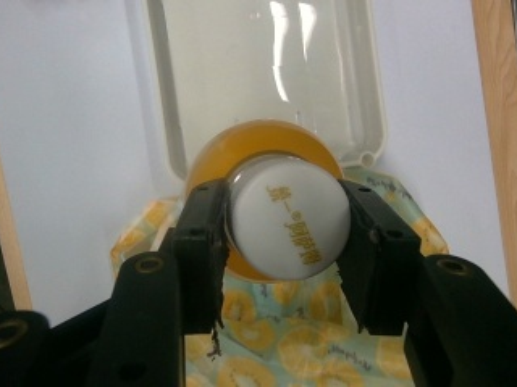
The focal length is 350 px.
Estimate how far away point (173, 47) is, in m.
0.330
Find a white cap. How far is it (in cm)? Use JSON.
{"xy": [290, 215], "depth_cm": 9.0}
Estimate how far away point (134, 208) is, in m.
0.331
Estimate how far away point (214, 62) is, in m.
0.337
